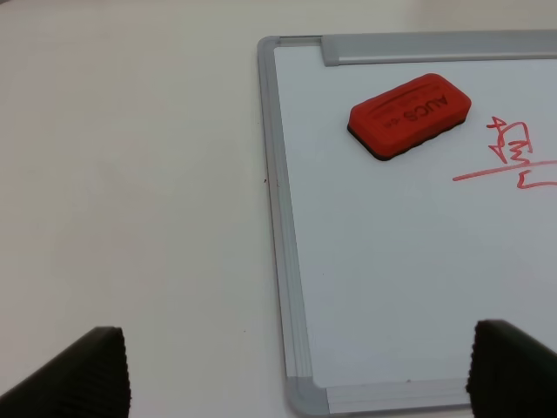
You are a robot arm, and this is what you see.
depth of the eraser
[meters]
0.474 metres
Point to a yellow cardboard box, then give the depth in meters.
I'd need a view that shows the yellow cardboard box, and this one doesn't.
What is the true 3D distance from point x=443, y=112 to the whiteboard at x=365, y=288, in meters?
0.189 metres
